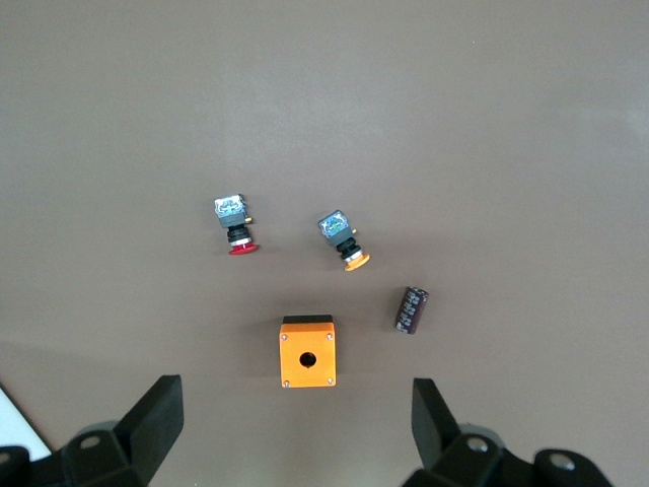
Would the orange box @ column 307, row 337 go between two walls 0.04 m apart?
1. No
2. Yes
1.
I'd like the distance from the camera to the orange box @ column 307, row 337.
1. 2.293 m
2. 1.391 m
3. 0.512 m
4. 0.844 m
3.
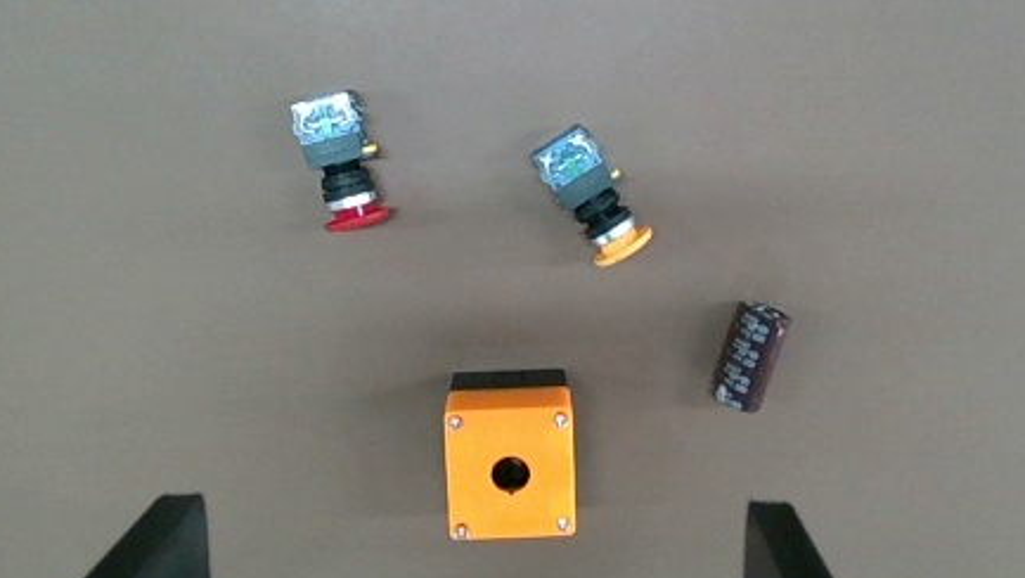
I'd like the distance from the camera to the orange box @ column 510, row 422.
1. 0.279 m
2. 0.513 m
2.
